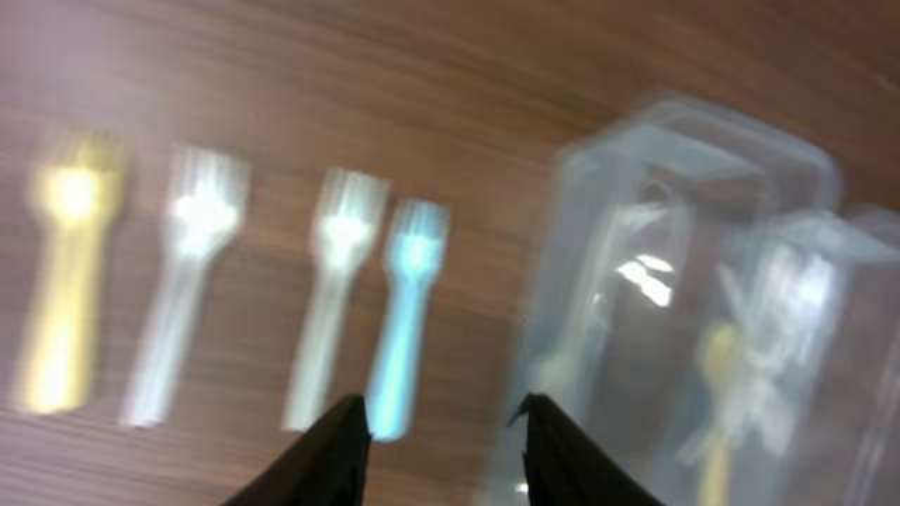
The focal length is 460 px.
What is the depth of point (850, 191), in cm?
38.8
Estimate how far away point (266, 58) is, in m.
0.267
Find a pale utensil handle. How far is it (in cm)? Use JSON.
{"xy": [319, 338], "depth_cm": 28.8}
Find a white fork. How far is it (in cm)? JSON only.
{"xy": [355, 194], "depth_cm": 28.5}
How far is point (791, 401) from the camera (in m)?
0.391
